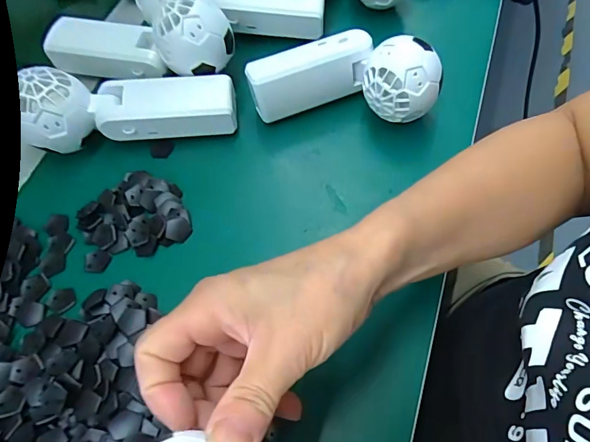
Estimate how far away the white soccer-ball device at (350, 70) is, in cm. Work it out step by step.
Edges: (245, 76), (442, 76)
Physical span ≈ 16.4 cm
Span in the image = 442 − 245 = 197 px
Focal length ≈ 400 px
Depth = focal length × physical span ÷ span in the image = 400 × 16.4 ÷ 197 = 33.3 cm
